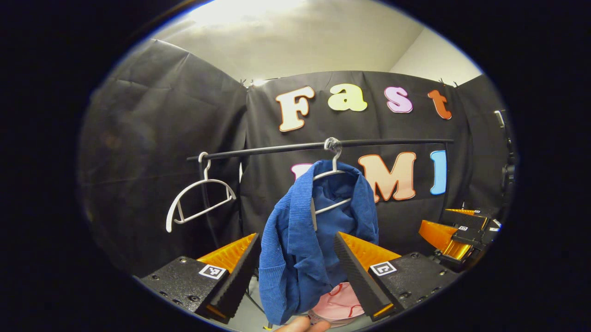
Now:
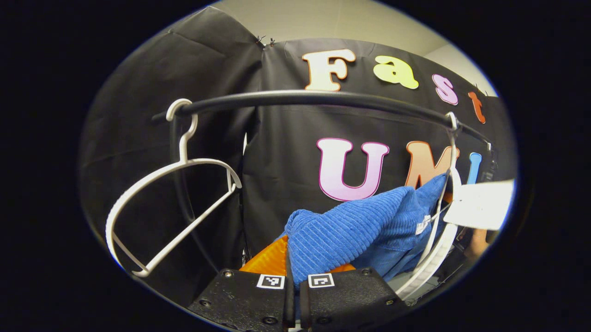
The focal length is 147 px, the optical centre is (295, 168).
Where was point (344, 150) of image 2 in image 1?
hidden
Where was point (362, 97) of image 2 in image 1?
[267, 149]
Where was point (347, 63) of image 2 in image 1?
[308, 99]
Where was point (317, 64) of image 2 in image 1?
[286, 105]
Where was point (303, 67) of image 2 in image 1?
[277, 107]
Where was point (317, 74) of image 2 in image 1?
[287, 113]
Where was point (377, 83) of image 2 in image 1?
[332, 113]
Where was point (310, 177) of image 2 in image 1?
hidden
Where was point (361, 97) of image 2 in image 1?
[267, 149]
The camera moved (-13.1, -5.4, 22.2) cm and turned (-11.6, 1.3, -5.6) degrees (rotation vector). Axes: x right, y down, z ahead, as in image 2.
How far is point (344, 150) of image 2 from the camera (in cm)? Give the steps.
Same point in image 1: hidden, so can't triangulate
Depth ≈ 60.6 cm
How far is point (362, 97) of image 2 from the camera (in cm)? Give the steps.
Same point in image 1: (267, 149)
Lens distortion: too large to triangulate
Depth ≈ 11.4 cm
